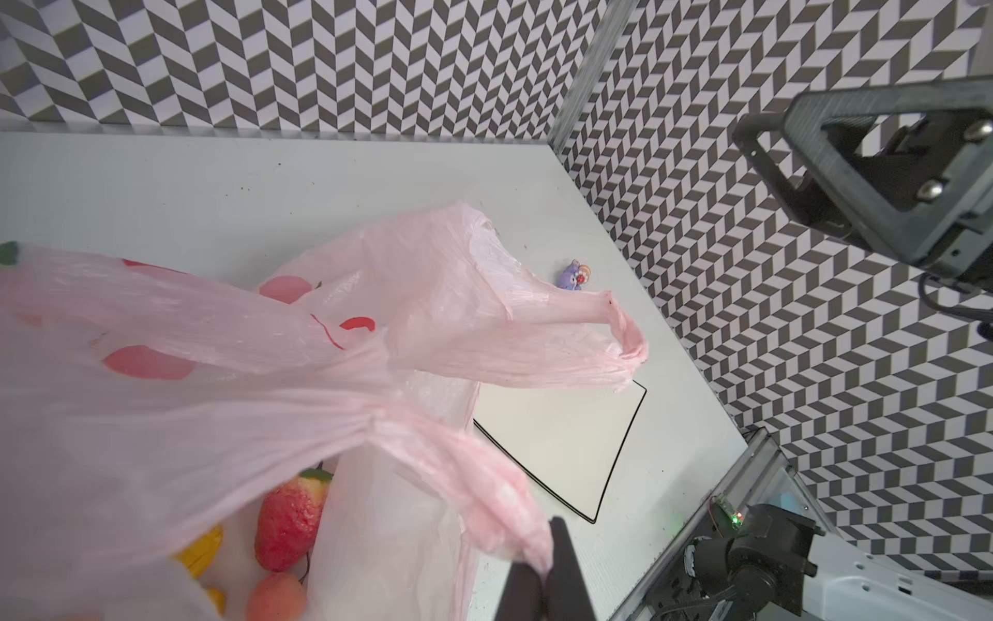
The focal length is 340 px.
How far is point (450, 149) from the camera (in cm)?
64.2
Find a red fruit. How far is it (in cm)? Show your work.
Position in the image: (291, 509)
Endpoints: (260, 511), (318, 526)
Size in the image = √((318 - 260)² + (526 - 511)²) = 60 px
Real size ≈ 4.6 cm
Distance from the camera = focal length × real size / size in the image = 340 × 4.6 / 60 = 26.1 cm
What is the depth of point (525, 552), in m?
0.077
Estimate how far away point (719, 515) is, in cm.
50.3
